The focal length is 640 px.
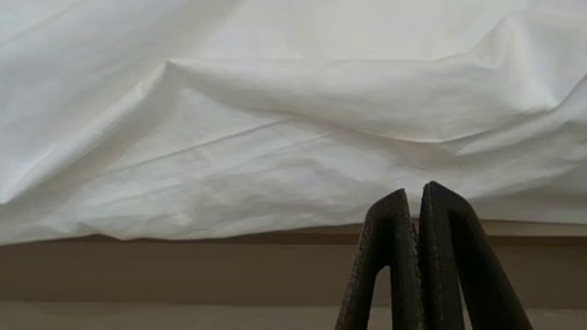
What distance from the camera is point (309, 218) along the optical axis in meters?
0.359

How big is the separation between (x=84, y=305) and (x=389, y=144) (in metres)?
0.728

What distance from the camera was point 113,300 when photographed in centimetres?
92.5

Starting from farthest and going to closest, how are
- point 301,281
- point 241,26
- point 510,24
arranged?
point 301,281 → point 241,26 → point 510,24

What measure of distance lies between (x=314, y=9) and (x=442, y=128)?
0.090 m

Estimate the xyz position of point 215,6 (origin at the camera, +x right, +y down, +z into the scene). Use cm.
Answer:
(-4.0, -8.3, 35.6)

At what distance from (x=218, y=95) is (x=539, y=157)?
169 millimetres

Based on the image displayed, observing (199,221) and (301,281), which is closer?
(199,221)

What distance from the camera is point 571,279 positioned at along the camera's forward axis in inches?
32.63

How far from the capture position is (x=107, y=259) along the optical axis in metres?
0.890

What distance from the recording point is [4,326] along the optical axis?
3.018 feet

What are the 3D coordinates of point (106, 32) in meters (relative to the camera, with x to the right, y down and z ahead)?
(-0.099, -0.069, 0.363)

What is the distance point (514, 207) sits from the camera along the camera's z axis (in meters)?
0.481

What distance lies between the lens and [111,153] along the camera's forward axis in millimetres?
383

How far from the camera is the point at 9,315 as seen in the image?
931 mm

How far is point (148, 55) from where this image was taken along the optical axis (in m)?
0.363

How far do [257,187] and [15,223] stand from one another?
0.544 feet

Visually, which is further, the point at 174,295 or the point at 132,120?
the point at 174,295

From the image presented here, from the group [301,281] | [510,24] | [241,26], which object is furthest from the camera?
[301,281]

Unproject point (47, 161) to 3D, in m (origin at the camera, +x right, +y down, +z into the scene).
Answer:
(-0.135, -0.001, 0.373)

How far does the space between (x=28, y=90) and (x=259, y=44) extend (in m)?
0.128

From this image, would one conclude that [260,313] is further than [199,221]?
Yes

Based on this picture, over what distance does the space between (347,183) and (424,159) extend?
4.2 centimetres
